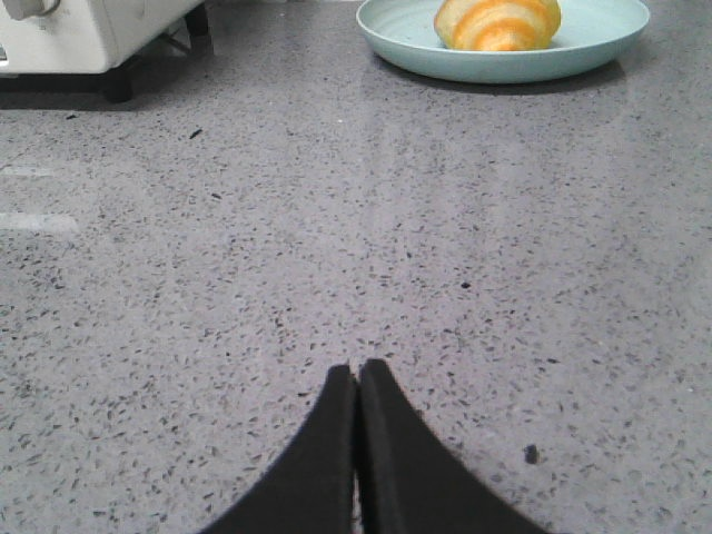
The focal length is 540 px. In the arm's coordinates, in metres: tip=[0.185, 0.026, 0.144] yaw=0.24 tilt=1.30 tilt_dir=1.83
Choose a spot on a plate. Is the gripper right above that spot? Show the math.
Plate: at (599, 28)
Spot straight below the gripper: (374, 501)
Error right in the picture ≈ 0.180 m
Error up in the picture ≈ 0.345 m
Picture right, in the arm's axes = (cos(yaw), sin(yaw)) = (cos(0.24), sin(0.24)) = (0.971, 0.238)
Picture up, in the arm's axes = (-sin(yaw), cos(yaw)) = (-0.238, 0.971)
Move = error right × picture right + error up × picture up = 0.180 × (0.971, 0.238) + 0.345 × (-0.238, 0.971) = (0.093, 0.378) m
Target = tip + move = (0.185, 0.026) + (0.093, 0.378) = (0.278, 0.404) m
Length of the move = √(0.093² + 0.378²) = 0.389 m
Lined up (within 0.02 m)? 0.389 ≥ 0.02, so no
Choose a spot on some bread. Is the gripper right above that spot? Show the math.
Bread: at (468, 25)
Spot straight below the gripper: (374, 501)
Error right in the picture ≈ 0.076 m
Error up in the picture ≈ 0.303 m
Picture right, in the arm's axes = (cos(yaw), sin(yaw)) = (cos(0.24), sin(0.24)) = (0.971, 0.238)
Picture up, in the arm's axes = (-sin(yaw), cos(yaw)) = (-0.238, 0.971)
Move = error right × picture right + error up × picture up = 0.076 × (0.971, 0.238) + 0.303 × (-0.238, 0.971) = (0.002, 0.312) m
Target = tip + move = (0.185, 0.026) + (0.002, 0.312) = (0.187, 0.338) m
Length of the move = √(0.002² + 0.312²) = 0.312 m
Lined up (within 0.02 m)? 0.312 ≥ 0.02, so no
